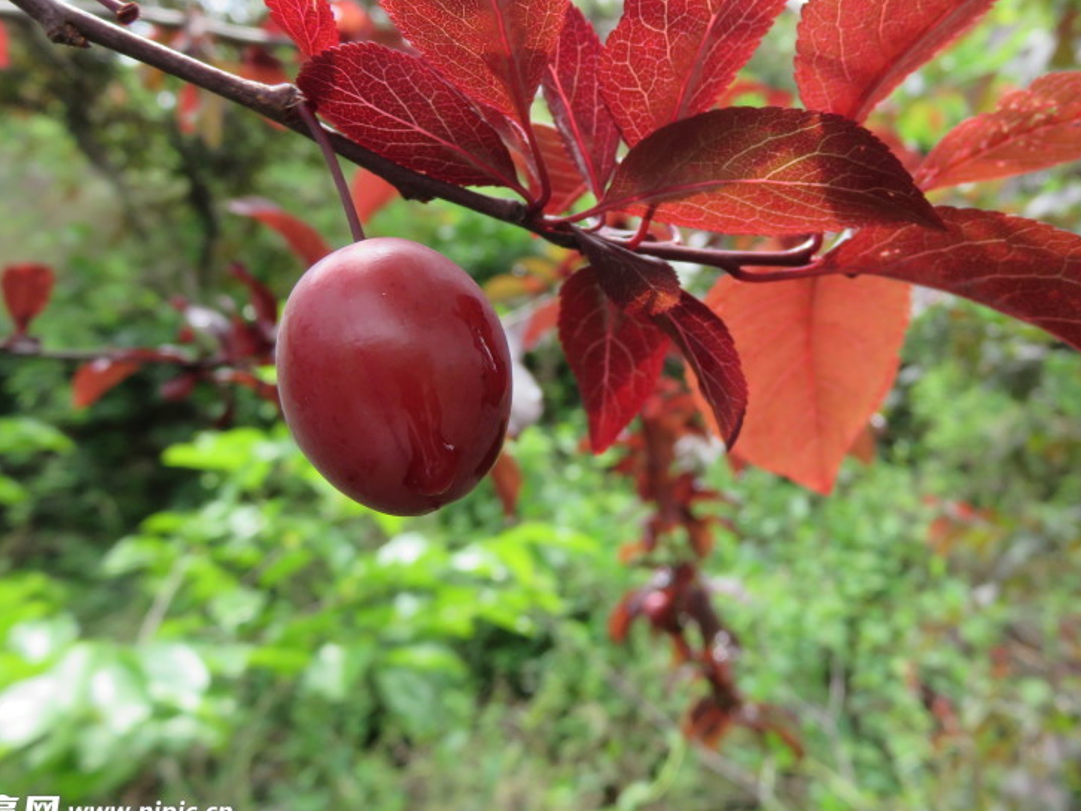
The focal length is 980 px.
<question>Do you know how wide the ripe dark red plum near column 396, row 377 is?</question>
<answer>2.2 centimeters.</answer>
<question>Teleop here, how wide is the fruit stem near column 334, row 168 so I can set the jaws?</question>
<answer>0.1 centimeters.</answer>
<question>The fruit stem near column 334, row 168, length end to end?</question>
<answer>1.4 centimeters.</answer>
<question>Please determine how far apart the fruit stem near column 334, row 168 and the ripe dark red plum near column 396, row 377 are.</question>
<answer>2.1 centimeters.</answer>
